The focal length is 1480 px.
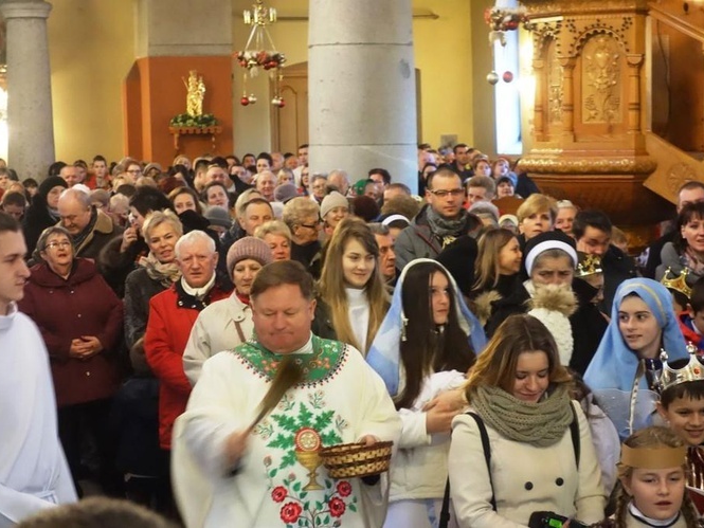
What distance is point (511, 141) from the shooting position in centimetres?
2925

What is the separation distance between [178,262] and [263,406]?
3103 millimetres

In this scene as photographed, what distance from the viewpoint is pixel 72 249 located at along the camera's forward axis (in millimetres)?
8320

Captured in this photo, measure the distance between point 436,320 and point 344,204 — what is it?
4.06 m

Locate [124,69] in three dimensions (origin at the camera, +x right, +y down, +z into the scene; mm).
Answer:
(-4751, -4066, 30876)

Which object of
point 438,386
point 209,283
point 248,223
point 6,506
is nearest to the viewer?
point 6,506

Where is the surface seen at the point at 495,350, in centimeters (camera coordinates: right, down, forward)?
(49, 30, 506)

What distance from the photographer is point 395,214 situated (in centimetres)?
1013

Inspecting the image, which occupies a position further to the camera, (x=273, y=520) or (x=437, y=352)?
(x=437, y=352)

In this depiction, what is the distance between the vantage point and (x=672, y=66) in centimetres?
1052

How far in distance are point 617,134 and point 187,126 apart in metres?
18.9

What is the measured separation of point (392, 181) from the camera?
13716 mm

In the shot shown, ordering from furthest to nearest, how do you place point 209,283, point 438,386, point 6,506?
point 209,283
point 438,386
point 6,506

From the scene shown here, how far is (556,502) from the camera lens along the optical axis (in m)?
4.99

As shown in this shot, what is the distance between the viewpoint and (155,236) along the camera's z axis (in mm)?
8136

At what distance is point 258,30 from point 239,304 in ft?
78.8

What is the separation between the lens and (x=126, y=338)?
811 centimetres

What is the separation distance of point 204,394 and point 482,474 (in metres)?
1.00

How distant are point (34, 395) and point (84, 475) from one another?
13.5ft

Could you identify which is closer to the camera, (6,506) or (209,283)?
(6,506)

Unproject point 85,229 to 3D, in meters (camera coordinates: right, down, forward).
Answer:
(-1.85, -0.24, 10.24)

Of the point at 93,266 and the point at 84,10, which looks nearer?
the point at 93,266

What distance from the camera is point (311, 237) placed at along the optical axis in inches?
360
